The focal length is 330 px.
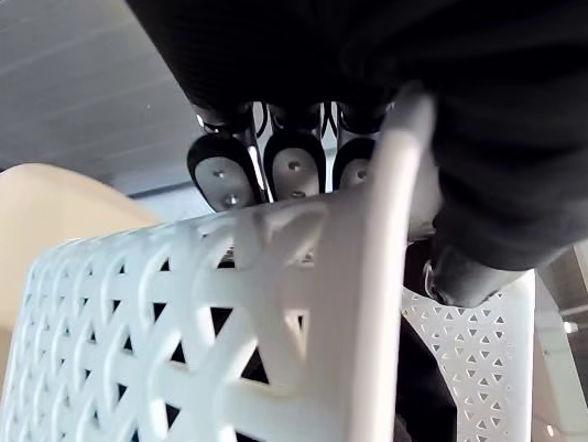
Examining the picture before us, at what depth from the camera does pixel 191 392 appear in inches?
2.98

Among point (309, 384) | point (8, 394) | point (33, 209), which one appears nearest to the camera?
point (309, 384)

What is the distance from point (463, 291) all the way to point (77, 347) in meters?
0.130

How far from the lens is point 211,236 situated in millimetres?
87

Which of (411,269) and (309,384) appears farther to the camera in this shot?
(411,269)

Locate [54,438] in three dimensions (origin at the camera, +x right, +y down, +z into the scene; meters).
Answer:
(-0.085, 0.077, 0.120)

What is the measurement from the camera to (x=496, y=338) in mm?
205

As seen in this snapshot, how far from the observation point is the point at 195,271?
0.086 metres

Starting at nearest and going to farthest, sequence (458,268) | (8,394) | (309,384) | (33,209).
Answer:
(309,384) → (458,268) → (8,394) → (33,209)

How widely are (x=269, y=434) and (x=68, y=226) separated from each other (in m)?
0.428

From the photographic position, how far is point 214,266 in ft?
0.267

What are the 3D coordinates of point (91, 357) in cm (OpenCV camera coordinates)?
(-6.6, 4.5, 11.2)

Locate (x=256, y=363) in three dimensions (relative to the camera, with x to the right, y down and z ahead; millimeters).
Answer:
(-8, 31, 70)

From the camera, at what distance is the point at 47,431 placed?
125 mm

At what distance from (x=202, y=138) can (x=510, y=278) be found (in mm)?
87

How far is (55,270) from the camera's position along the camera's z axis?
155mm

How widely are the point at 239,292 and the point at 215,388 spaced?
0.021 meters

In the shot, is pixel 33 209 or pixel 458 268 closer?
pixel 458 268

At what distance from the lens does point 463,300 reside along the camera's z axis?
89 mm

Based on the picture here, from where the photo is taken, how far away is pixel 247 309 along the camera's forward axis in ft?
0.236

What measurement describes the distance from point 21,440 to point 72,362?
60 millimetres

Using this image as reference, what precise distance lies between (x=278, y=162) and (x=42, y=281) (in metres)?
0.137

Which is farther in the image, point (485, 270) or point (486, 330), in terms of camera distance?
point (486, 330)
